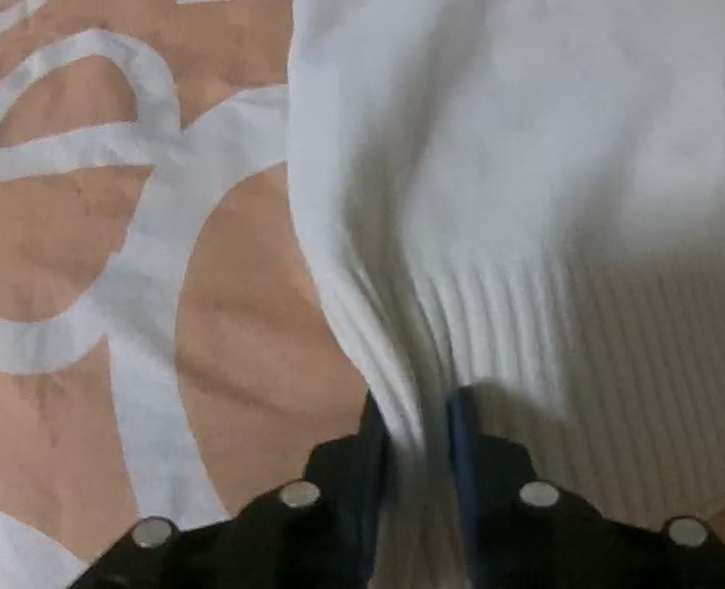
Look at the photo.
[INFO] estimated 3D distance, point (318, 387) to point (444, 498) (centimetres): 4.3
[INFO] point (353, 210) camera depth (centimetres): 13.2
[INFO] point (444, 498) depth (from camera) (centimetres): 11.1
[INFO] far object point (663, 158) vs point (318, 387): point (663, 158)
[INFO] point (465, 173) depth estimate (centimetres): 15.0
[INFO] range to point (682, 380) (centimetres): 13.1
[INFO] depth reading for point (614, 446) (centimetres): 12.2
